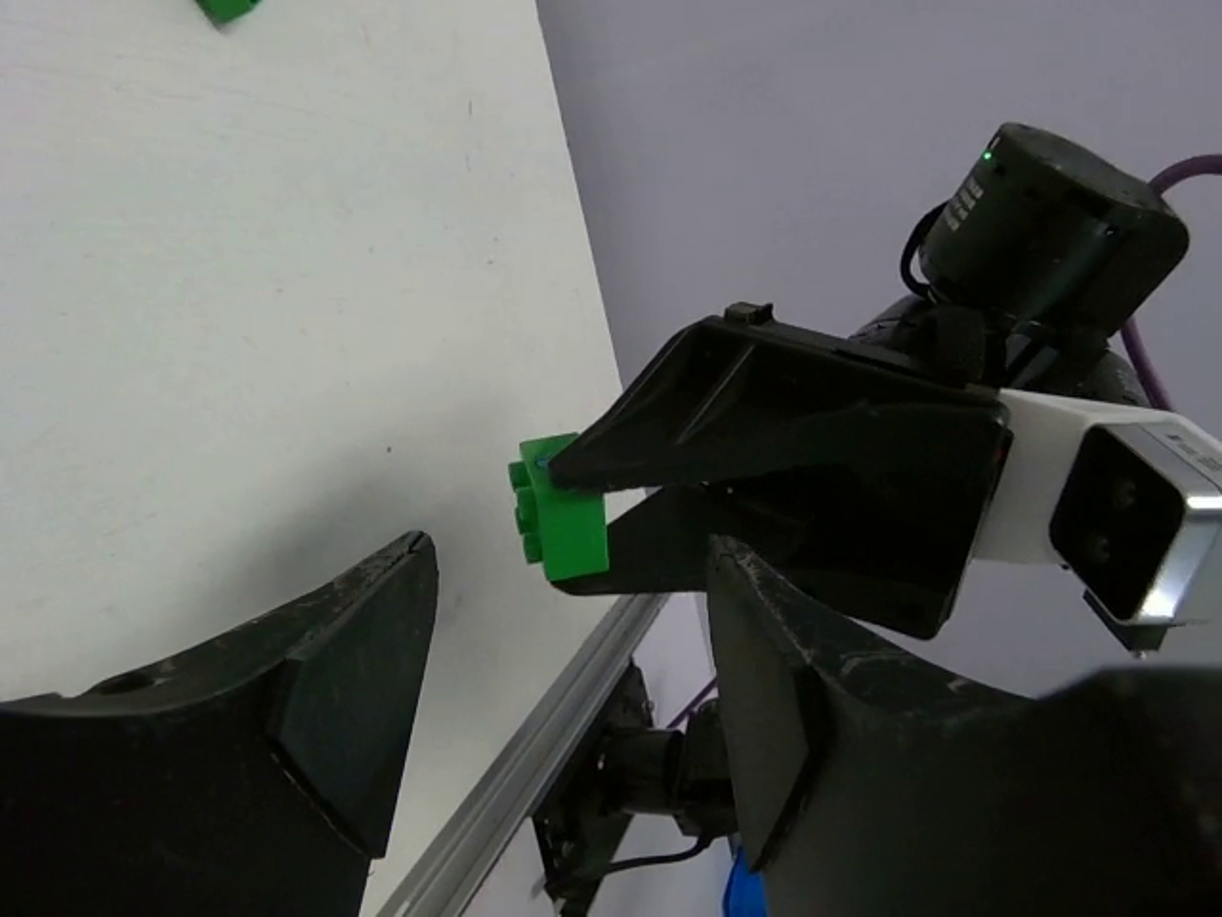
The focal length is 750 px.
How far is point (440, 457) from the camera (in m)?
0.449
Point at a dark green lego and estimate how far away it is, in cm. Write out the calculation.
Position in the image: (562, 524)
Edges: (545, 437), (573, 576)
Size in the image = sqrt((573 - 545)^2 + (576 - 437)^2) = 142 px
True size ≈ 4.2 cm
Distance = focal length * true size / size in the image = 750 * 4.2 / 142 = 22.2 cm
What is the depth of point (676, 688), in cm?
77.1
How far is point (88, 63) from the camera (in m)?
0.277
